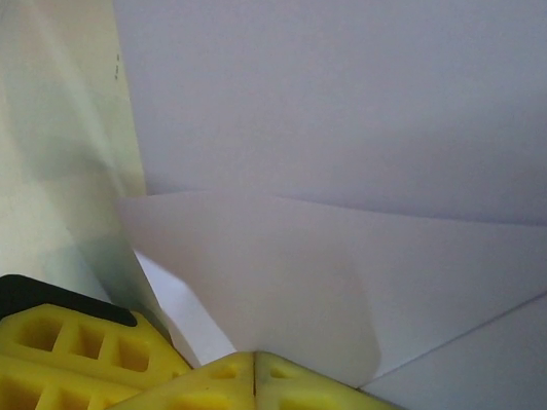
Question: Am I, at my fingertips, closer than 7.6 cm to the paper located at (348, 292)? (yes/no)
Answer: Yes

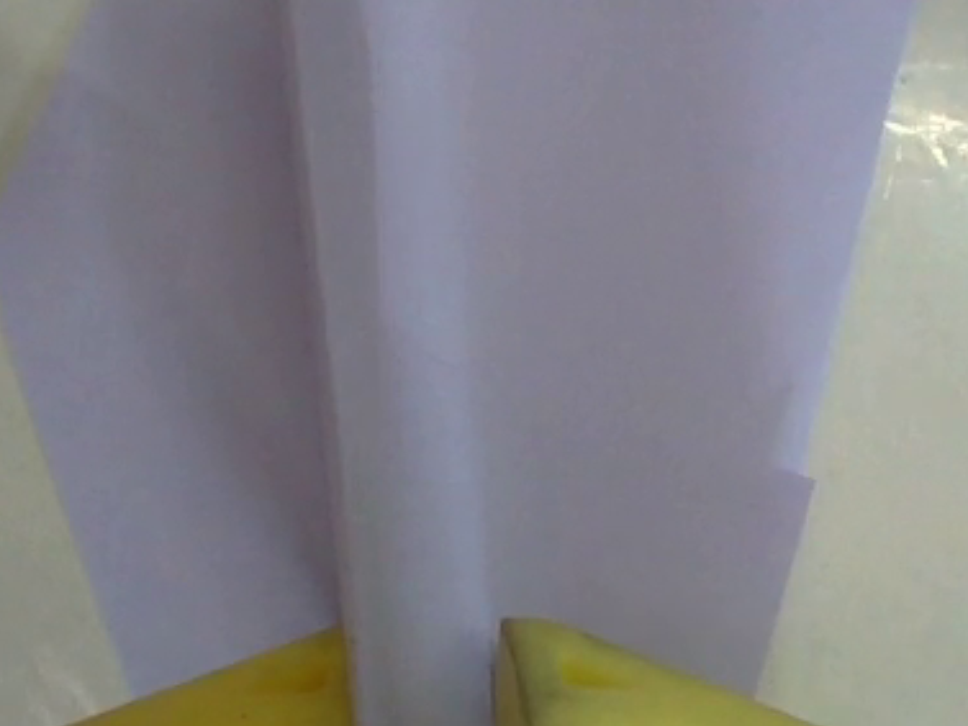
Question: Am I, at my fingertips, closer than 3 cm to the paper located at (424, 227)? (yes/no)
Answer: No

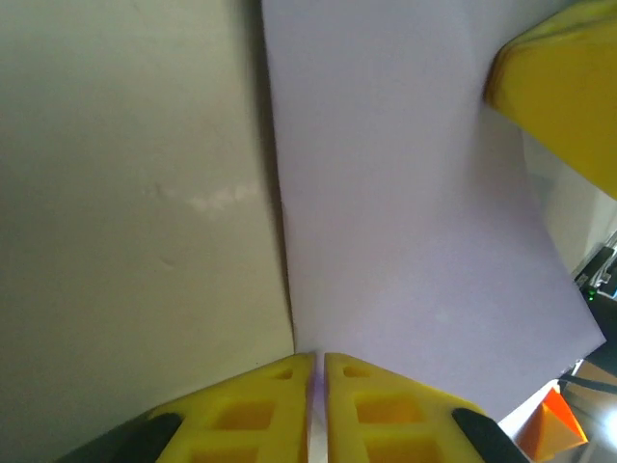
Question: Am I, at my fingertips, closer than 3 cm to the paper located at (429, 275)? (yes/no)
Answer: No

